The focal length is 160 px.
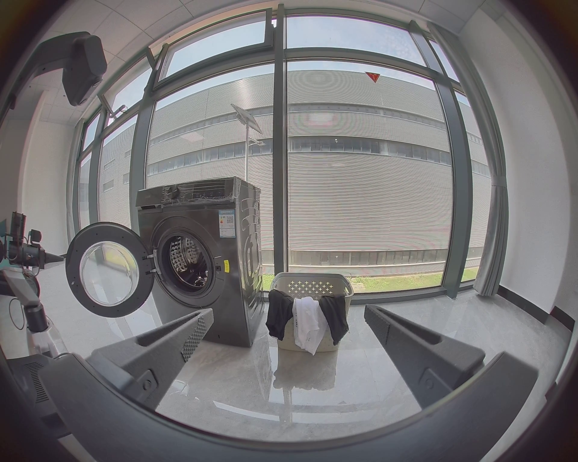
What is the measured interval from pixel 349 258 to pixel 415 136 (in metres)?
1.09

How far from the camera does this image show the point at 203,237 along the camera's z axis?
0.61 meters

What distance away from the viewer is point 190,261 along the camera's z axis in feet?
2.75

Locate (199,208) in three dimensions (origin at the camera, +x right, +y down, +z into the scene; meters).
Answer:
(-0.362, -0.088, 0.584)

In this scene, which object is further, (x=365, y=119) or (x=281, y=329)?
(x=365, y=119)

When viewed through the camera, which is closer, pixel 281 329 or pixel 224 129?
pixel 281 329

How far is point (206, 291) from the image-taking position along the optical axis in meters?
0.65

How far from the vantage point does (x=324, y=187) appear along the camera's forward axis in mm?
1031

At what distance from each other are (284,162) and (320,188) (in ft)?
0.96

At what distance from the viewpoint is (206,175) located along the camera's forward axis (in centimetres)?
114.5

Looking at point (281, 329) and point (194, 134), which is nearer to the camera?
point (281, 329)

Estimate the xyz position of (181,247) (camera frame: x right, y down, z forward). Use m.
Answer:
(-0.604, 0.096, 0.783)

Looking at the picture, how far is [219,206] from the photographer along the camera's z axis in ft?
1.90

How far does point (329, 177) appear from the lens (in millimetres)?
1018

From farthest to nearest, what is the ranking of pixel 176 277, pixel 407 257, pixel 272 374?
pixel 407 257 > pixel 176 277 > pixel 272 374

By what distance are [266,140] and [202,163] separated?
1.866ft

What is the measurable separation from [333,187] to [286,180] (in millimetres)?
322

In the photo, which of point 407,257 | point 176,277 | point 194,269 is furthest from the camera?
point 407,257

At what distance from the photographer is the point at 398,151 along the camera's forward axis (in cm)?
92.8

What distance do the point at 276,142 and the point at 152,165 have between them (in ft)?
4.43

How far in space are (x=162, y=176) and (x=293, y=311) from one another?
162.4 cm

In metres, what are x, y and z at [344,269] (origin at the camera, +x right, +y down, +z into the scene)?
(0.413, 0.287, 1.101)

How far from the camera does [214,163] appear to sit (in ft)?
3.69
